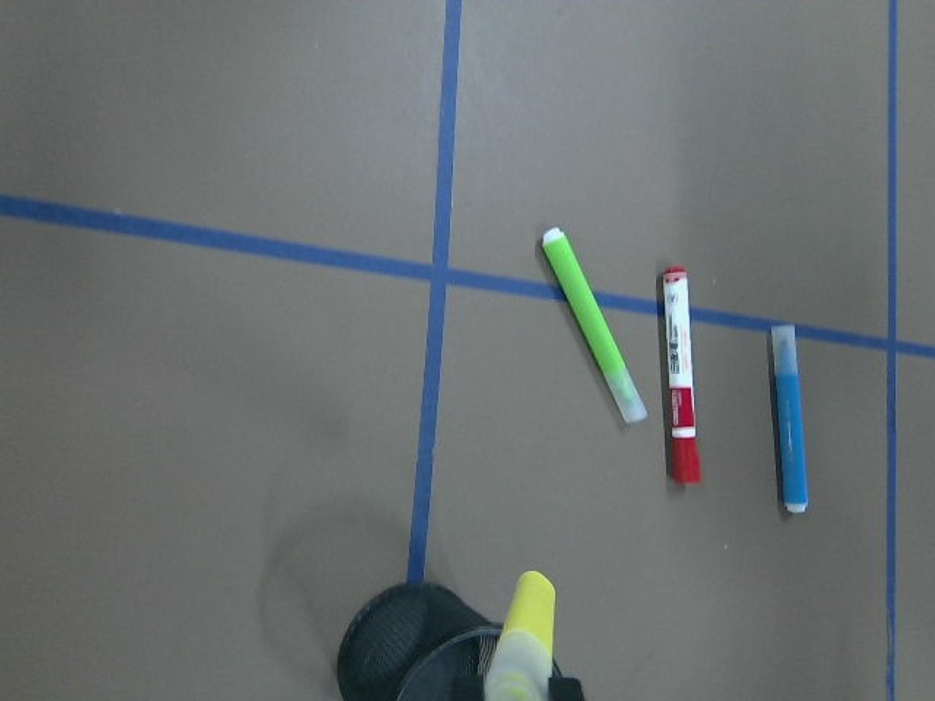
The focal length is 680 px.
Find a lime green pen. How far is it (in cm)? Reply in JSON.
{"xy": [557, 247], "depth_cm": 42.5}
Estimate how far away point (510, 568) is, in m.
0.409
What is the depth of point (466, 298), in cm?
41.2
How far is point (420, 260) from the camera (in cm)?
40.2
